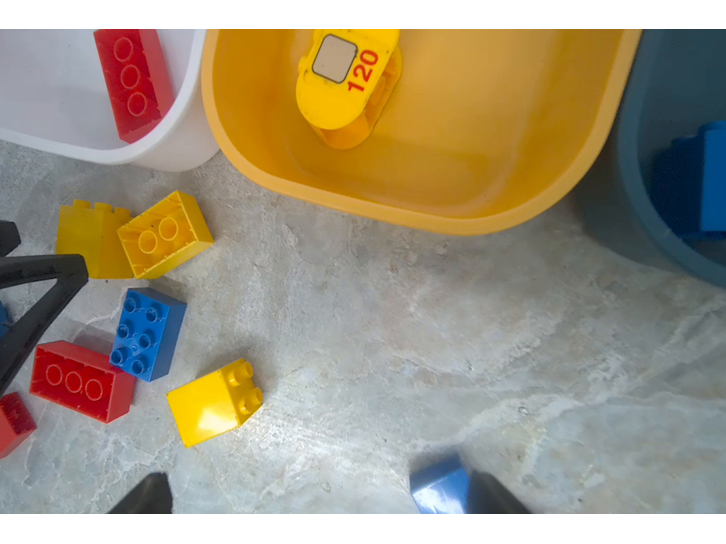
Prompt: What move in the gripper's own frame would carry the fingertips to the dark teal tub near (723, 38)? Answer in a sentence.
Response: That's 19.1cm to the right, 10.8cm up and 13.6cm forward.

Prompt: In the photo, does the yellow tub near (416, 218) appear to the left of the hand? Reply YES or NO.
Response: NO

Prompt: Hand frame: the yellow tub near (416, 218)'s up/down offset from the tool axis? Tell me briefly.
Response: 4.6cm up in the tool frame.

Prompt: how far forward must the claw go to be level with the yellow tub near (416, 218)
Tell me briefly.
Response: Around 7.6cm forward.

